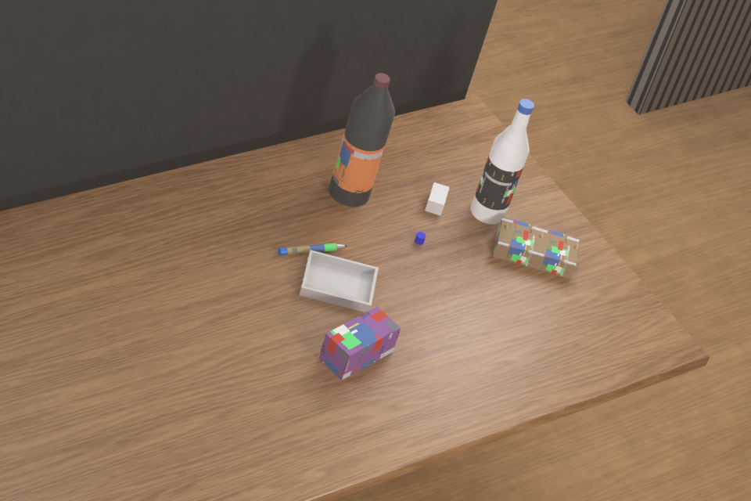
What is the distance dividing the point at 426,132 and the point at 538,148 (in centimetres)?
108.6

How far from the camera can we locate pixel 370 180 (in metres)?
4.01

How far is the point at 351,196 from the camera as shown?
402.7 centimetres

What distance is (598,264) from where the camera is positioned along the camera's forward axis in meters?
4.09

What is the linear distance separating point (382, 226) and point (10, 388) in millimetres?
906

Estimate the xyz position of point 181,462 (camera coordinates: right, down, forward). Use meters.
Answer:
(-0.343, 0.375, 3.454)

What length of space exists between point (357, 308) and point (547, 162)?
5.167 ft

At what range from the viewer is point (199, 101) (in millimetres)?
3977

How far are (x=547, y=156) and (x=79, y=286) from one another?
6.303 ft

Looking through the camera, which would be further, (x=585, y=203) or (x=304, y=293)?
(x=585, y=203)

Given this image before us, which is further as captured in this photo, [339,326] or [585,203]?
[585,203]

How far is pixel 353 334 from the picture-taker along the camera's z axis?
3.68 metres

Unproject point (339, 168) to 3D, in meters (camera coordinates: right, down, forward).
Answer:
(-0.073, -0.168, 4.001)

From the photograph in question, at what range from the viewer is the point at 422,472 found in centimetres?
437.6

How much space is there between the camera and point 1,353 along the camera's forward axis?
3.54m

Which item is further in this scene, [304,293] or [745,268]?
[745,268]

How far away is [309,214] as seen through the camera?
4002 mm
